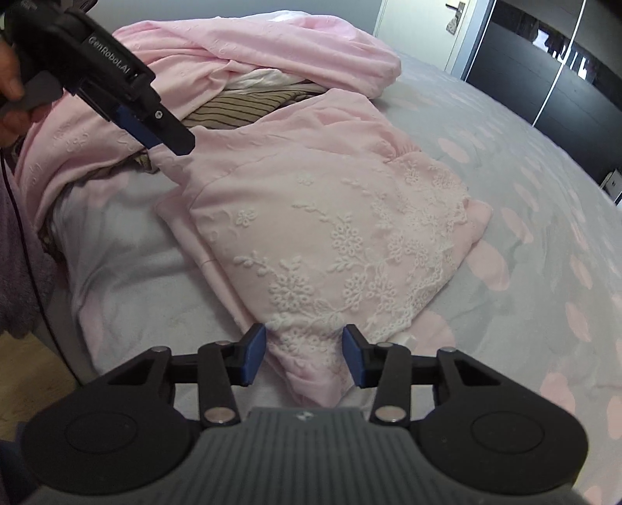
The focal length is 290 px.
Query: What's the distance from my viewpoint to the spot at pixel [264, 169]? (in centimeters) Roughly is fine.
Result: Roughly 19 cm
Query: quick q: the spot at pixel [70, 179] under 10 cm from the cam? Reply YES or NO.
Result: NO
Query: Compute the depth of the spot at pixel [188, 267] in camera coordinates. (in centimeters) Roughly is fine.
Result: Roughly 21 cm
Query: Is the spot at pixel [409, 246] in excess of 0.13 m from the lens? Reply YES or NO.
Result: YES
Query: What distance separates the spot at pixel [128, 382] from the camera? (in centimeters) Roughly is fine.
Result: Roughly 7 cm
